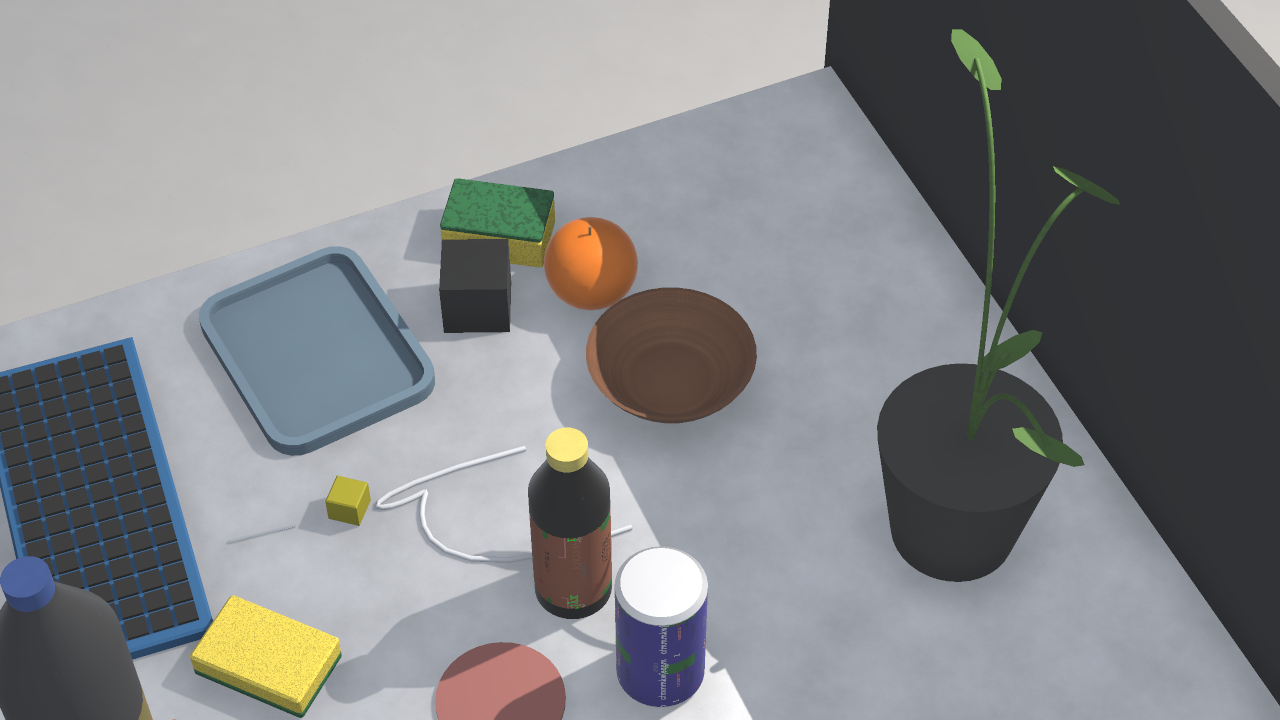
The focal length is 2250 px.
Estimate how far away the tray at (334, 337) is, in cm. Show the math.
Actual size ≈ 15.0 cm
Opposite edges: (240, 395), (391, 303)
Size in pixels = √((391 - 240)² + (395 - 303)²) = 177 px
Distance from the camera = focal length × actual size / size in pixels = 2250 × 15.0 / 177 = 190.7 cm
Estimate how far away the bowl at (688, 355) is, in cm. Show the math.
Actual size ≈ 13.9 cm
Opposite edges: (586, 355), (756, 355)
Size in pixels = 756 - 586 = 170 px
Distance from the camera = focal length × actual size / size in pixels = 2250 × 13.9 / 170 = 184.0 cm
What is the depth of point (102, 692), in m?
1.417
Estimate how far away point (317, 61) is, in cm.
308.5
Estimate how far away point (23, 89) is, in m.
3.052
